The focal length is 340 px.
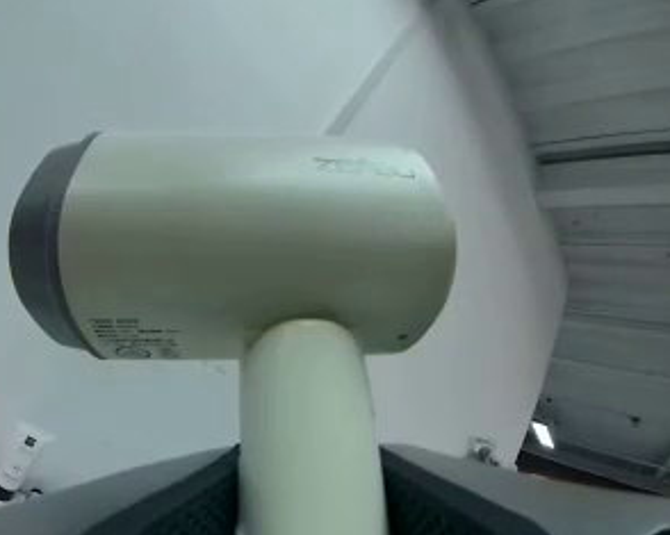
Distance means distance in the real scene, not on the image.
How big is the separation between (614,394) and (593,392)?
0.691ft

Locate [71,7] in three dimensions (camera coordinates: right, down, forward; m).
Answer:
(-0.362, -0.378, 0.340)

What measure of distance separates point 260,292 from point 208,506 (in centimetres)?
5.5

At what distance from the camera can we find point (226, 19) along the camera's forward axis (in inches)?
19.84

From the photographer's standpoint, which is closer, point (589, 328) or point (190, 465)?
point (190, 465)

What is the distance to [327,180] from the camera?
9.5 centimetres

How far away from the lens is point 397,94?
2.650 ft

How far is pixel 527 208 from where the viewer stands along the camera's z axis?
4.785 feet

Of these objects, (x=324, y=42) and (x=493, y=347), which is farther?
(x=493, y=347)

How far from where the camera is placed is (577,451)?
403.3 centimetres

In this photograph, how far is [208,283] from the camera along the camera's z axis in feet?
0.286

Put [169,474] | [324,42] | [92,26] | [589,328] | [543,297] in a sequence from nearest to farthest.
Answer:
[169,474] < [92,26] < [324,42] < [543,297] < [589,328]

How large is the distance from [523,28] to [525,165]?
0.576 meters

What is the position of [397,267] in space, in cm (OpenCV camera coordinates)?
(1.8, 0.0, 9.8)

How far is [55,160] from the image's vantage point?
85mm

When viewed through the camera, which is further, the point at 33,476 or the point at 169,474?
the point at 33,476

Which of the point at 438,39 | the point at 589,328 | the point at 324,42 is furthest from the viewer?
the point at 589,328

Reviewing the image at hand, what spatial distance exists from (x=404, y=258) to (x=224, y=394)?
523 mm

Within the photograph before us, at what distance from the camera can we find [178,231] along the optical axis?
8.4 cm

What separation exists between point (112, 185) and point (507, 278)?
1.434 meters

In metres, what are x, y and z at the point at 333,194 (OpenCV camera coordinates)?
(0.000, -0.020, 0.095)

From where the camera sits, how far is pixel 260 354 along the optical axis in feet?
0.295
